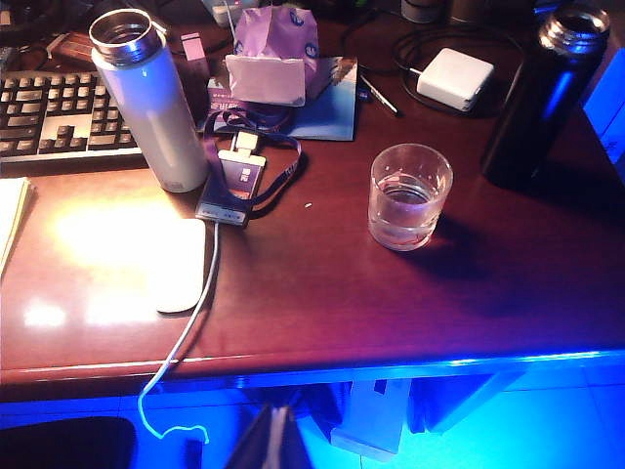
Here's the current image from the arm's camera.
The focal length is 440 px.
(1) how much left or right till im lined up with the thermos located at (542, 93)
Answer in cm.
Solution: Something like 21.5 cm to the right.
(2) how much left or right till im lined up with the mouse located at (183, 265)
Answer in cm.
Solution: Something like 14.4 cm to the left.
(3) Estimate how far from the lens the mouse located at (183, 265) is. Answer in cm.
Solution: It's 48.2 cm away.
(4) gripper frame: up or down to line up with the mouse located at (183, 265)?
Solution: Move down.
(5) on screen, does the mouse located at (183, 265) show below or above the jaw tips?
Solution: The mouse located at (183, 265) appears above the jaw tips in the photo.
